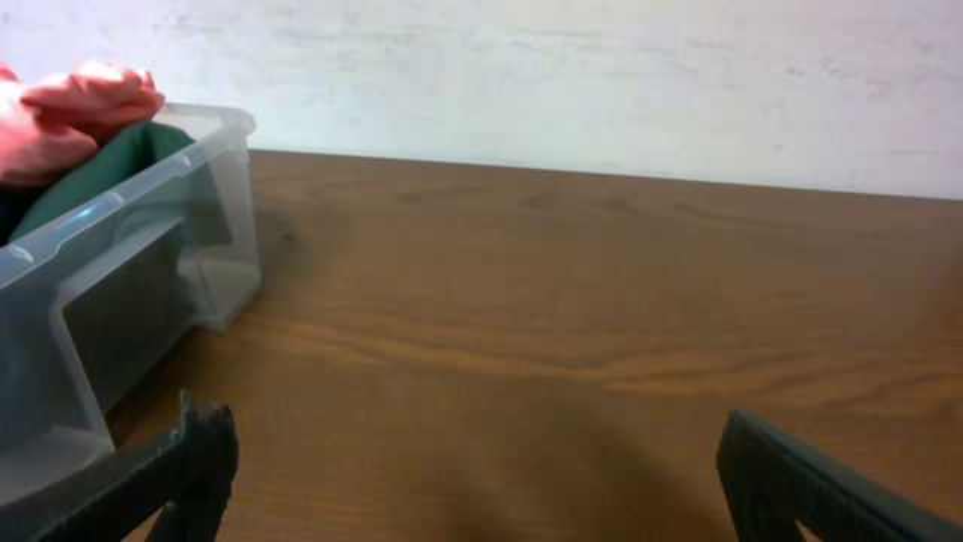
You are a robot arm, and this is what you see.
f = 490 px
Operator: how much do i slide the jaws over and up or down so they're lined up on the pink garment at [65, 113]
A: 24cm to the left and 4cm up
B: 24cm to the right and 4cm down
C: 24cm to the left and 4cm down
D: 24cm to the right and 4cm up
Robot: A: 24cm to the left and 4cm up
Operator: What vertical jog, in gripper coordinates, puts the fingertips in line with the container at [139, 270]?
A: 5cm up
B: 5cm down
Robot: B: 5cm down
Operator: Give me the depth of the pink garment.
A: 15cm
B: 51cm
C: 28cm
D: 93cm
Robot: C: 28cm
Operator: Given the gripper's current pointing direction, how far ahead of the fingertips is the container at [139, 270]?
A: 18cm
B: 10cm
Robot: A: 18cm
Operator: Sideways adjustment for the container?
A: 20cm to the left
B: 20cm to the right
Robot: A: 20cm to the left
